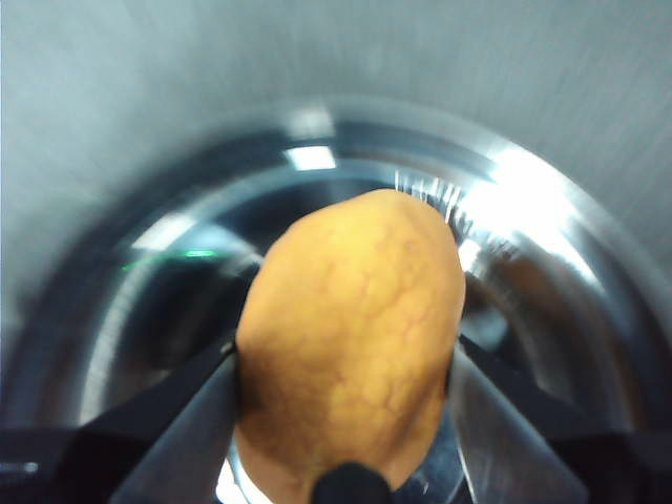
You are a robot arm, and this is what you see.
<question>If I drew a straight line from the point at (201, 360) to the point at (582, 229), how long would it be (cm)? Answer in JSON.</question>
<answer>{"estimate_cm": 15.9}</answer>
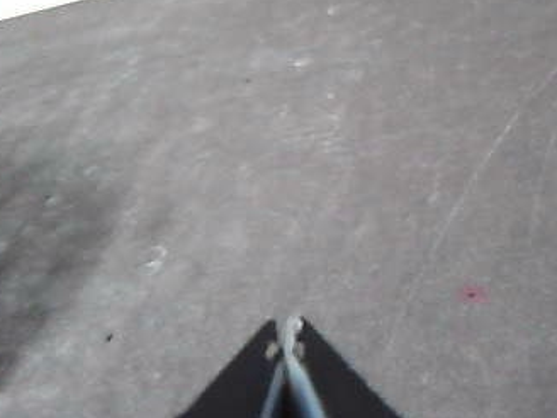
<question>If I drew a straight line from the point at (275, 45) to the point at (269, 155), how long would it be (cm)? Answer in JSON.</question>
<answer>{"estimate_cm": 15.2}</answer>
